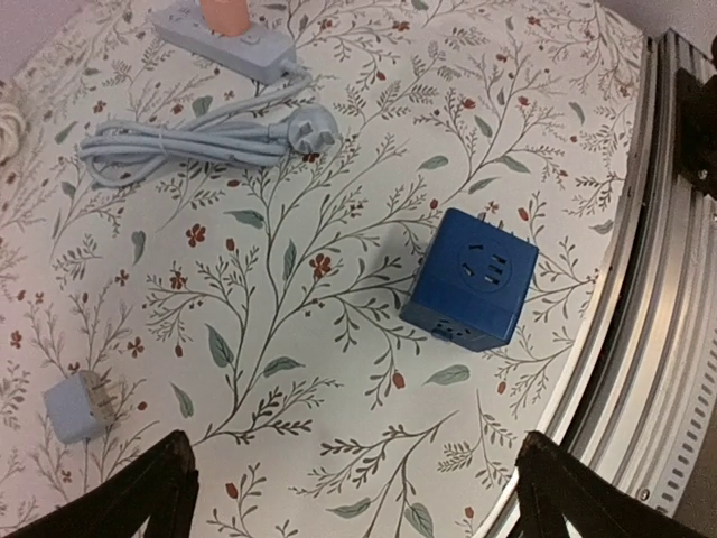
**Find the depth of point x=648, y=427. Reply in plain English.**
About 21.7 cm from the camera.

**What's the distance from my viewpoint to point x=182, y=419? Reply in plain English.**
It's about 22.4 cm away.

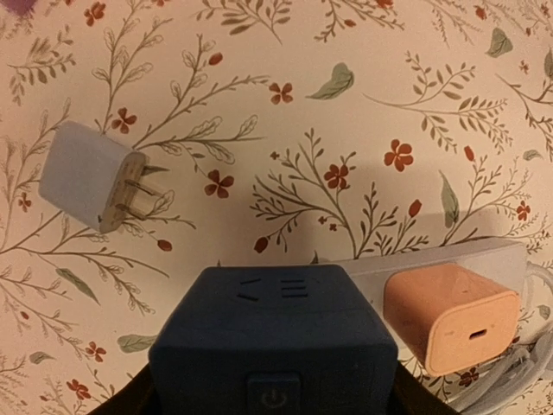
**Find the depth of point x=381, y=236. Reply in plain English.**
About 14.5 cm from the camera.

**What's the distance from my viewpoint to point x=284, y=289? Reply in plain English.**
It's about 8.8 cm away.

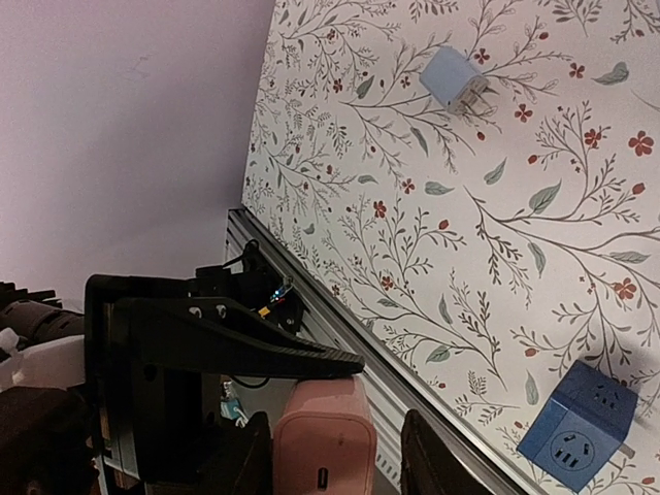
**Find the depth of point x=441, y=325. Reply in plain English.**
About 31.2 cm from the camera.

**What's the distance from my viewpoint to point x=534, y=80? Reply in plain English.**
It's about 21.3 cm away.

